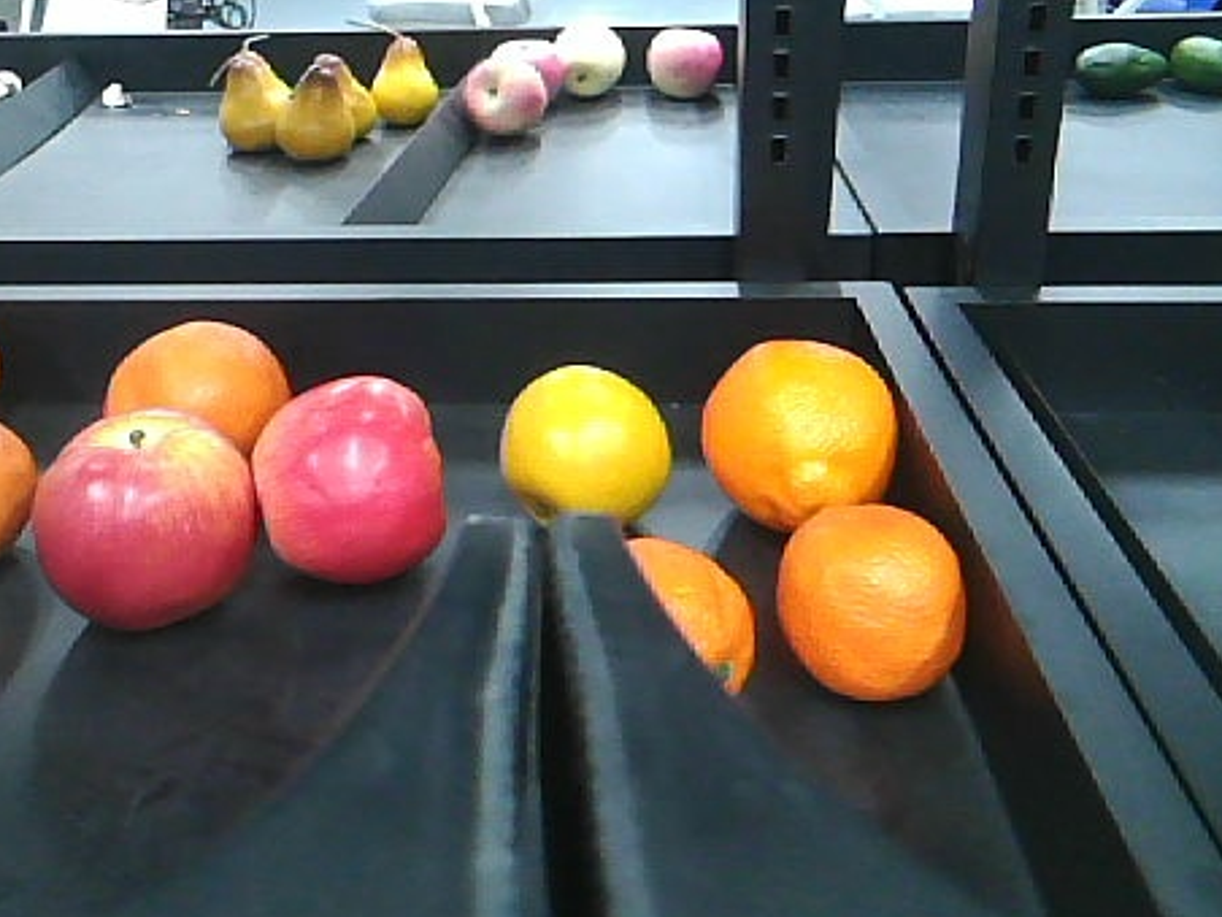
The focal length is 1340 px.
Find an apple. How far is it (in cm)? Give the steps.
Location: (141, 512)
Opposite edges: (36, 541), (251, 498)
Size in pixels = √((251 - 36)² + (541 - 498)²) = 219 px
Actual size ≈ 9.0 cm
Depth = focal length × actual size / size in pixels = 1340 × 9.0 / 219 = 55.1 cm
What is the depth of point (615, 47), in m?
1.45
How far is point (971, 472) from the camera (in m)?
0.58
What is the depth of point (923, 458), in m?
0.61
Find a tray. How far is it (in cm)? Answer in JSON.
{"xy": [1158, 458], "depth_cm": 72.0}
